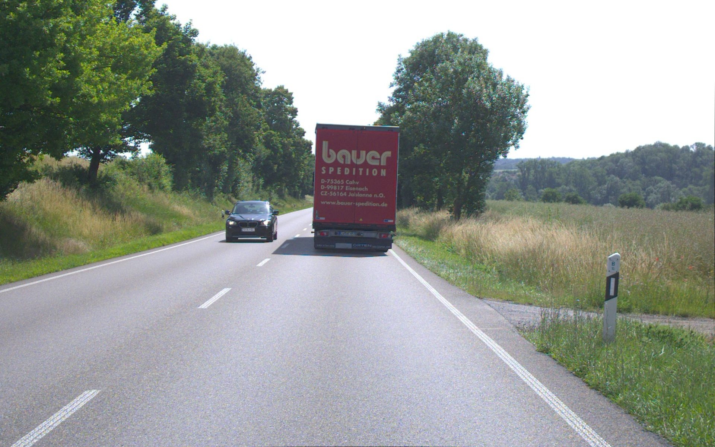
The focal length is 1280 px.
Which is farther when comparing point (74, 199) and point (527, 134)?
point (527, 134)

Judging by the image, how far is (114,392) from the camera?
10.1m

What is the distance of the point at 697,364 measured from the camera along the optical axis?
10887mm

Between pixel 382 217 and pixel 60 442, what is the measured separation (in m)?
30.4

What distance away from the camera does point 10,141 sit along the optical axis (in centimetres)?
3229

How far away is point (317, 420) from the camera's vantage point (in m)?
8.97

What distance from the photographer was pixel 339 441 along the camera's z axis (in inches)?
325

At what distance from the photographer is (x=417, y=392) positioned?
10.3 metres

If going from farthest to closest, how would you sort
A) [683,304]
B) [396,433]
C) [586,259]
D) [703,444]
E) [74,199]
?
[74,199], [586,259], [683,304], [396,433], [703,444]

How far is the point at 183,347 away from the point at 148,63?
22275 millimetres

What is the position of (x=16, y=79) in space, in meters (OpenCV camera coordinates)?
(-7.42, -3.04, 27.98)

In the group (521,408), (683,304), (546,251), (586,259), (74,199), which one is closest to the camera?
(521,408)

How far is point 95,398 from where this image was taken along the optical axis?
978 centimetres

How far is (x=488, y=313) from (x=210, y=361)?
6.79 meters

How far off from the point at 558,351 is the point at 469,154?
154 ft

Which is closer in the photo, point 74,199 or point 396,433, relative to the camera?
point 396,433

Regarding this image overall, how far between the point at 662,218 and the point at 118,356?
2273cm

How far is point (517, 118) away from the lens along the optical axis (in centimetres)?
5908

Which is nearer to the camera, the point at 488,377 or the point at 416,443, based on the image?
the point at 416,443

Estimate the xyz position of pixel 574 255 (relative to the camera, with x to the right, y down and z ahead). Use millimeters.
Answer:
(4365, 722, 25421)

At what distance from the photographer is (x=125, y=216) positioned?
51713mm

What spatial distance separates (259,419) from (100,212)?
124ft

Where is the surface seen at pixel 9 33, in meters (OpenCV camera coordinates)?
(-8.55, -4.55, 31.53)
